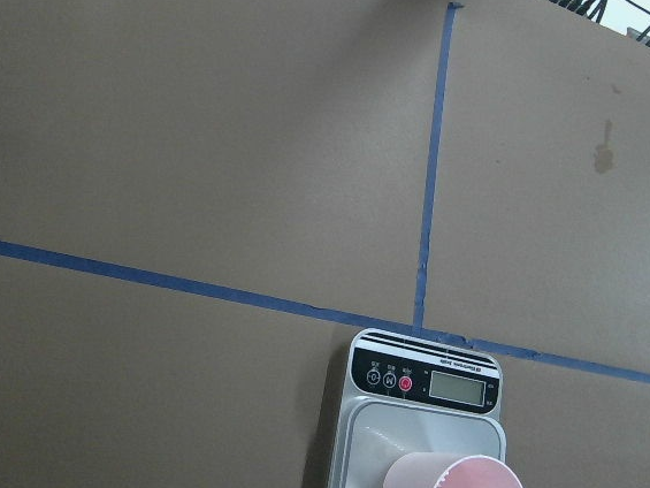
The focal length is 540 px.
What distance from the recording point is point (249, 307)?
427 mm

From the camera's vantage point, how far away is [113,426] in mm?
376

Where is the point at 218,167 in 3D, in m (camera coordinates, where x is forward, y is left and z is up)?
(0.440, 0.088, 0.063)

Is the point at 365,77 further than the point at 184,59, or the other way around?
the point at 365,77

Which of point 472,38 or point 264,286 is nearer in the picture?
point 264,286

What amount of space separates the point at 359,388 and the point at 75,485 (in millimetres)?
215

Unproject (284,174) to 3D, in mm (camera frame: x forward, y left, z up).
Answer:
(460, 35, 60)

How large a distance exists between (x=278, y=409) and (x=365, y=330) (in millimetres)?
93

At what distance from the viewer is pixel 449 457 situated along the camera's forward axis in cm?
35.8

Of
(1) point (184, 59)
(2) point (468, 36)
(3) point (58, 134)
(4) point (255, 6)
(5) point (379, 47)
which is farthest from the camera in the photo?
(2) point (468, 36)

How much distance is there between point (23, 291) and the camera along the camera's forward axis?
0.373 metres

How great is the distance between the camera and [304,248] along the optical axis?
0.453 meters

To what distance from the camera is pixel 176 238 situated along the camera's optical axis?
0.417m

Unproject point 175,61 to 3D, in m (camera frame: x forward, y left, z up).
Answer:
(0.445, 0.124, 0.151)

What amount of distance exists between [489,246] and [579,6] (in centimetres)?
35.7

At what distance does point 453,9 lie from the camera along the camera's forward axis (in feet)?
1.843

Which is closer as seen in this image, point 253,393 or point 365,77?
point 253,393

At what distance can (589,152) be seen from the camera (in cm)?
59.2

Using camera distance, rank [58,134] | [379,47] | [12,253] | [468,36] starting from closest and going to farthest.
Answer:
[12,253], [58,134], [379,47], [468,36]

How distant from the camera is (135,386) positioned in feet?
1.267

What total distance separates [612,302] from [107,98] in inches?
20.61

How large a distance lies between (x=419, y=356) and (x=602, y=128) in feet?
1.178

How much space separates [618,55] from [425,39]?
0.266m
